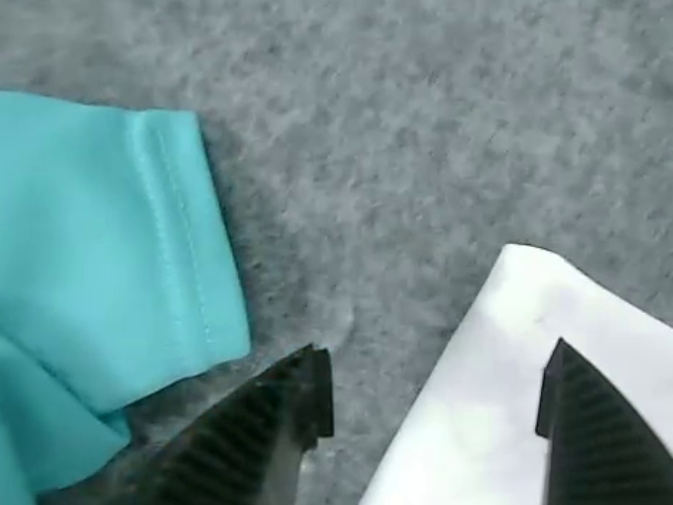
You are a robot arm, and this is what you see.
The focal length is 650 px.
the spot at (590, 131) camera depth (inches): 7.6
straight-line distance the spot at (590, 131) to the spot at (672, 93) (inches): 1.1
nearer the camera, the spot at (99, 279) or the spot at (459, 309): spot at (99, 279)
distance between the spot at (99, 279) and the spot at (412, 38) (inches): 4.1
